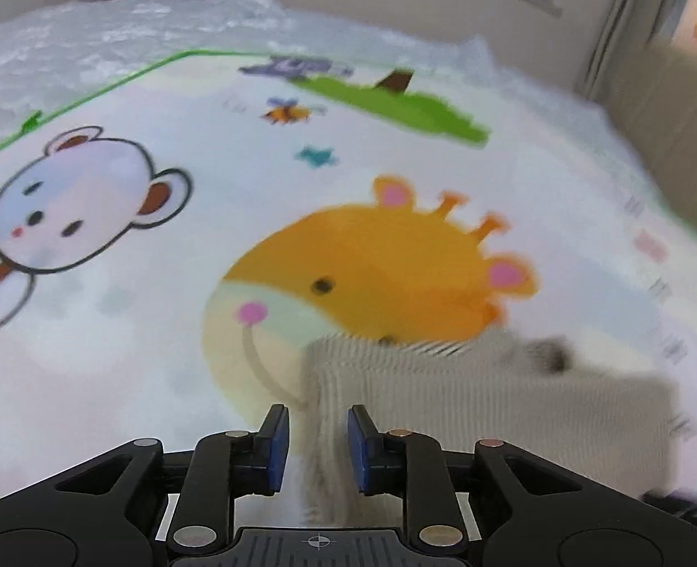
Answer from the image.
| depth to point [565, 199] | 474 mm |
| more distant of point [114, 19] / point [401, 201] | point [114, 19] |
| point [114, 19] to point [565, 199] dist | 994 mm |
| true distance point [13, 297] to point [189, 187] | 172 mm |
